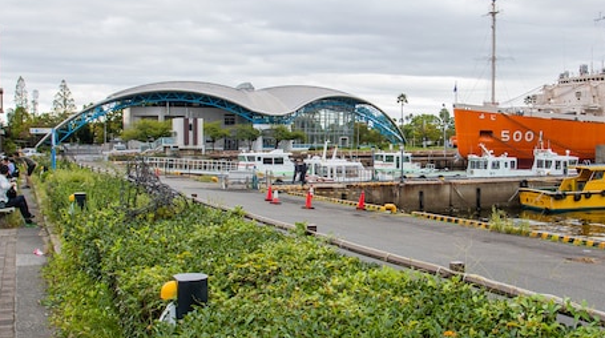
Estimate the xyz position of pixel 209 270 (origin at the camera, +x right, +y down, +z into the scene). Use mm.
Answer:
(-744, 832, 6104)

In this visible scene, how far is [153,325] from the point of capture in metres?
4.96

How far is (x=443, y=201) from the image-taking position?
35.8 metres

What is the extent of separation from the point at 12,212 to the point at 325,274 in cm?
1301

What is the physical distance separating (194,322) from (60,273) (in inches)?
229

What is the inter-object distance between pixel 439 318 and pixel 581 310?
83cm

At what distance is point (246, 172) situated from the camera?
3754 centimetres

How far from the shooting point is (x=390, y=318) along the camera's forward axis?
4.28 metres

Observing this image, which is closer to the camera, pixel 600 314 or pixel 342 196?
pixel 600 314

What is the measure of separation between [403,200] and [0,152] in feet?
96.4

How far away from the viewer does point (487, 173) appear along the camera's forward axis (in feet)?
133

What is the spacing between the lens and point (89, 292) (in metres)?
7.31

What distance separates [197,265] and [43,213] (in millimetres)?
12968

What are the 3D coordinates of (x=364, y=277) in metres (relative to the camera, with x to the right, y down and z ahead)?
(0.47, 0.82, 5.56)

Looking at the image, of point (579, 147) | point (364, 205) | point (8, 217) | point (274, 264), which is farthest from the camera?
point (579, 147)

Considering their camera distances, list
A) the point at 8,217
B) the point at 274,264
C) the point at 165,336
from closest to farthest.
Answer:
the point at 165,336 → the point at 274,264 → the point at 8,217

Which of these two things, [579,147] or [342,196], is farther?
[579,147]

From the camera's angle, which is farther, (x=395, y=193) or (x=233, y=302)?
(x=395, y=193)

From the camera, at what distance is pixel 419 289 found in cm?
527

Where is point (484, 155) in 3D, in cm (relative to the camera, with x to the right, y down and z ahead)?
(1097, -82, 4440)

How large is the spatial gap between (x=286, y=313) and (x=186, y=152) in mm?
73169

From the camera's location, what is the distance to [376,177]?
3943 centimetres

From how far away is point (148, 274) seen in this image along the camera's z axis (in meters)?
5.69
